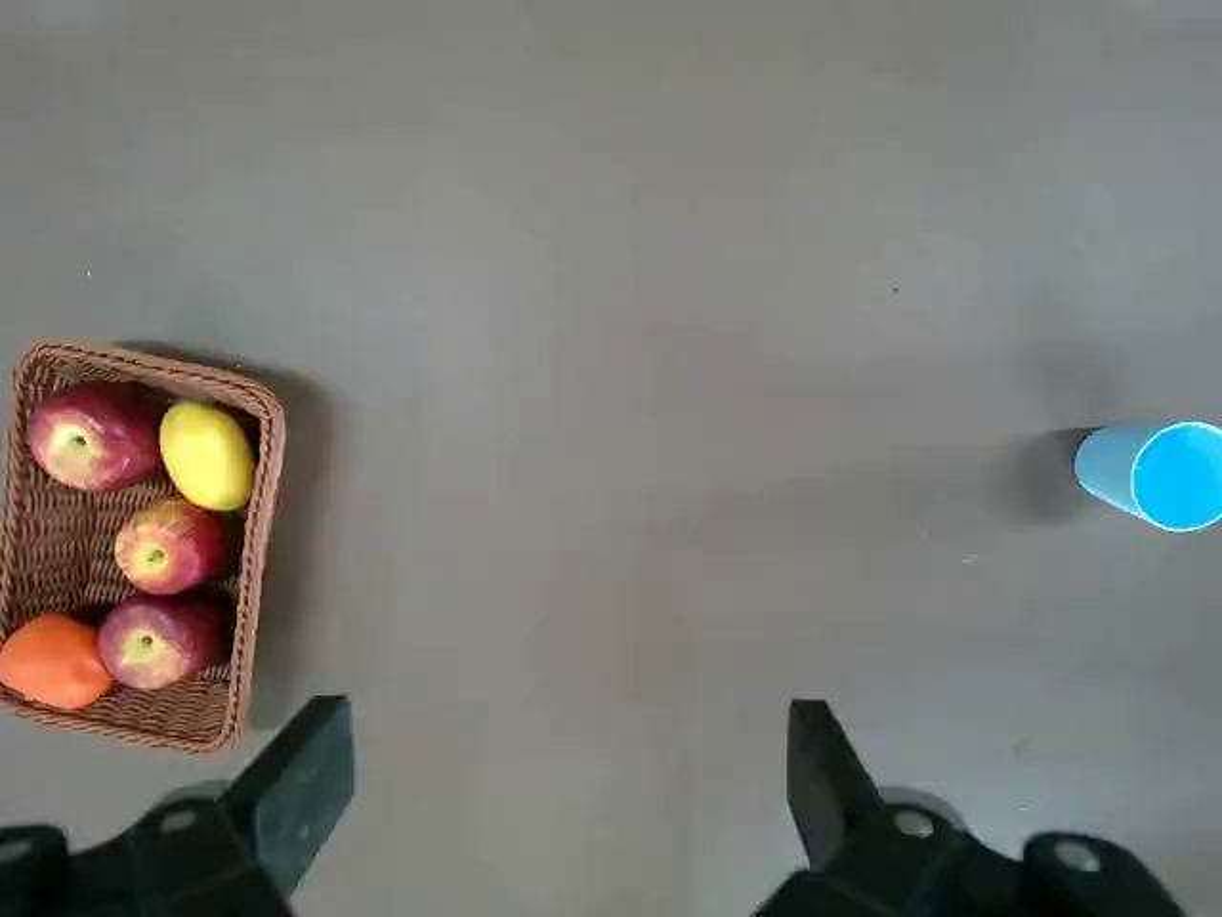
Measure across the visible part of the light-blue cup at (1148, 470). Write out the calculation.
Actual span ≈ 6.8 cm
Edge pixels: (1148, 425), (1148, 522)
Apparent span = 522 - 425 = 97 px
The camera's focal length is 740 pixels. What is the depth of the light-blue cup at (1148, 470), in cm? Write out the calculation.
Distance = focal length × actual span / apparent span = 740 × 6.8 / 97 = 51.9 cm
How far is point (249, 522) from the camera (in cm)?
53.9
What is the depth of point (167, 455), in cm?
53.4
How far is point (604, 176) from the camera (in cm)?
55.8
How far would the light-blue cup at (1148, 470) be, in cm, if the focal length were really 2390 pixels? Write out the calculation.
Distance = focal length × actual span / apparent span = 2390 × 6.8 / 97 = 167.5 cm
